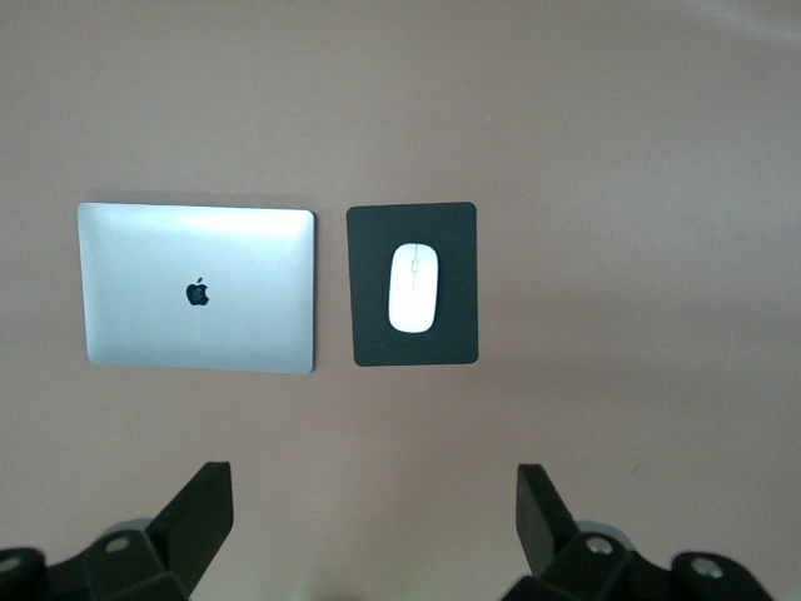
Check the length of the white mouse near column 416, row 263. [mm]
I'd guess 112 mm.
